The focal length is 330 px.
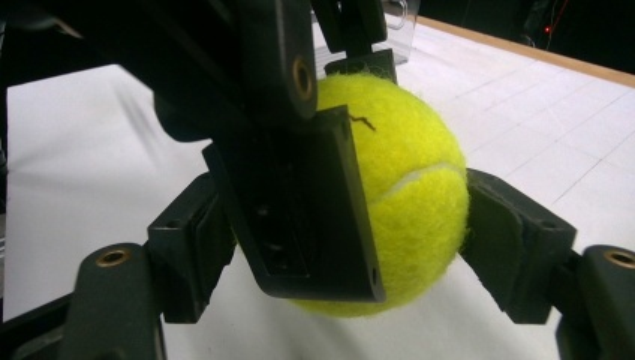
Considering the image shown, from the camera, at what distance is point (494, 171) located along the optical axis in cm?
21.9

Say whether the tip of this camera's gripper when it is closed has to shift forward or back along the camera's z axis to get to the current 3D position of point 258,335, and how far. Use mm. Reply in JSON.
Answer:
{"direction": "forward", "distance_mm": 26}

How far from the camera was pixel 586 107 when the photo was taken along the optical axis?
28.6cm

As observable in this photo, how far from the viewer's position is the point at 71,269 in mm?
162

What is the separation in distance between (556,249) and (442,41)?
41.9 centimetres

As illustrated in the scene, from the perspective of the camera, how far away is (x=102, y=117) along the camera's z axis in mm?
274

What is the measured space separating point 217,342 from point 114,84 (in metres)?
0.294

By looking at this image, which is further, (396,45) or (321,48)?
(321,48)

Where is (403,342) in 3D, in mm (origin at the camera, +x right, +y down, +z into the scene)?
(36, 68, 136)

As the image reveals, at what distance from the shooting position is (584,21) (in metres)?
1.373

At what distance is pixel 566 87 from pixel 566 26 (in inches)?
61.87

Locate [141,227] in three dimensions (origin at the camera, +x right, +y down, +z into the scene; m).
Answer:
(-0.099, 0.027, 0.184)

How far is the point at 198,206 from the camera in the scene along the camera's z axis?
71mm

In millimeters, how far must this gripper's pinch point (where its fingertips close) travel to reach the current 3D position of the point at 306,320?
65

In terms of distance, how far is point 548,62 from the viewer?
379 millimetres

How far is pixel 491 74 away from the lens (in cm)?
34.1

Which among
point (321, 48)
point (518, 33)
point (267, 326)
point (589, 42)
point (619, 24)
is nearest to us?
point (267, 326)

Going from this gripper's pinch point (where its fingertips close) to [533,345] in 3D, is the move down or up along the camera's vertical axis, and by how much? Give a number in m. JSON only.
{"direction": "down", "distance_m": 0.063}

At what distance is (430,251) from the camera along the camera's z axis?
0.064 metres

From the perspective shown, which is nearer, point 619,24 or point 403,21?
point 403,21

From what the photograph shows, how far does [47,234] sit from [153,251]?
165mm

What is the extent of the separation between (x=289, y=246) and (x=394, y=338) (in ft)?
0.366

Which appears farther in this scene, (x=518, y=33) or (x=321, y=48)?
(x=518, y=33)

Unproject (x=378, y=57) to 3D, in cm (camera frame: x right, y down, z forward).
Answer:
(2.0, -4.0, 10.6)

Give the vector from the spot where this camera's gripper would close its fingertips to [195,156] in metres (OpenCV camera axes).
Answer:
(-0.096, -0.023, 0.122)

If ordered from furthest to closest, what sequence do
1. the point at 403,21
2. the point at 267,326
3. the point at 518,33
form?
the point at 518,33 → the point at 403,21 → the point at 267,326
